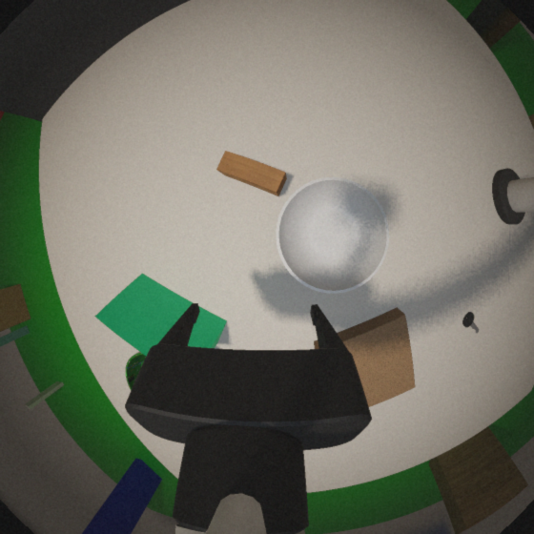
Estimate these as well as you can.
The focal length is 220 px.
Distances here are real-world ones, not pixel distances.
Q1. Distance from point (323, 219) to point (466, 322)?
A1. 0.278 m

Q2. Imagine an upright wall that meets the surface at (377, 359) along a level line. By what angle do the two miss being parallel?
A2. 90 deg

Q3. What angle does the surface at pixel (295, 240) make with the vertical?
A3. 51 deg

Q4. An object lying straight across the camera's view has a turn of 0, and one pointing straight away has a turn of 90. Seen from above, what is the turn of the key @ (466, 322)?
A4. 44 deg

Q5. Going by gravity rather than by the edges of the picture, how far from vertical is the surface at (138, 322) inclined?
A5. 25 deg

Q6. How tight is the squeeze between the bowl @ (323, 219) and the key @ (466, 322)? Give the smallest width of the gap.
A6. 0.194 m

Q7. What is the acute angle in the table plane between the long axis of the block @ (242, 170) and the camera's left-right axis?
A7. 24 deg

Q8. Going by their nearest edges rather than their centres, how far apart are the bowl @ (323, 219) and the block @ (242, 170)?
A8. 0.014 m

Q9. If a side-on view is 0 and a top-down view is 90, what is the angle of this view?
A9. 78 deg

